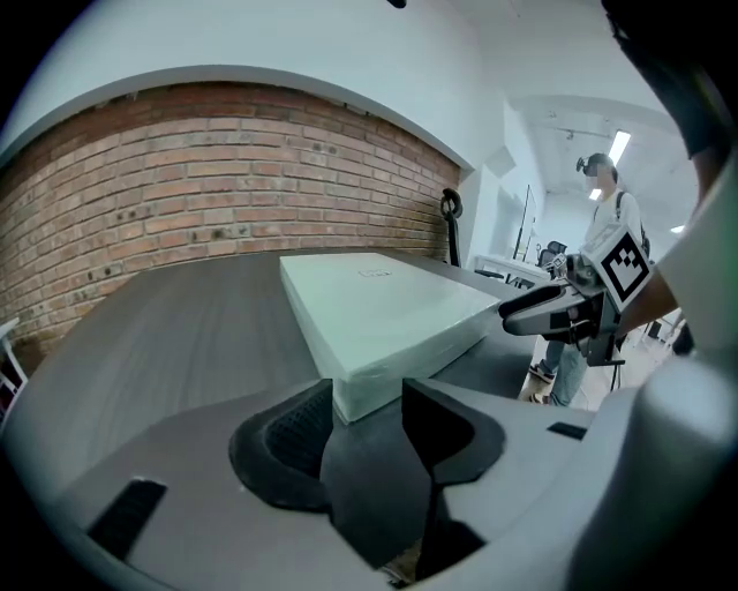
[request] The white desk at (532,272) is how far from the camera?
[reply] 38.1 in
